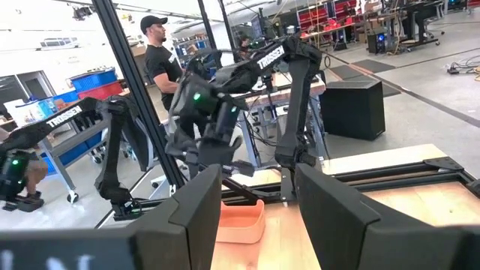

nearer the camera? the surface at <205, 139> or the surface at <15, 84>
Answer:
the surface at <205, 139>
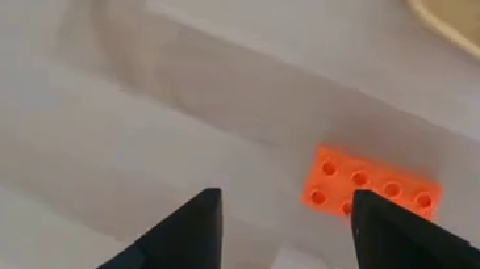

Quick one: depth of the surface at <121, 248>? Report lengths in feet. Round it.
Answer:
1 foot
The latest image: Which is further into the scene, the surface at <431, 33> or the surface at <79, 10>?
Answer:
the surface at <79, 10>
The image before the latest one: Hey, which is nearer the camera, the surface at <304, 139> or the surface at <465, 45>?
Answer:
the surface at <304, 139>
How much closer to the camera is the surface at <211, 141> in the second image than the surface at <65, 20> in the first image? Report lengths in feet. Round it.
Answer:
14 feet
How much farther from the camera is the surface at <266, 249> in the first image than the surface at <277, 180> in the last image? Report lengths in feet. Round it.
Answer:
1 foot
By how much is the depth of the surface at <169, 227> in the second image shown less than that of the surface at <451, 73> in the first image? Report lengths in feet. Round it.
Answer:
11 feet
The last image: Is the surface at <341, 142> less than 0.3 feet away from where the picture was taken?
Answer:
nope
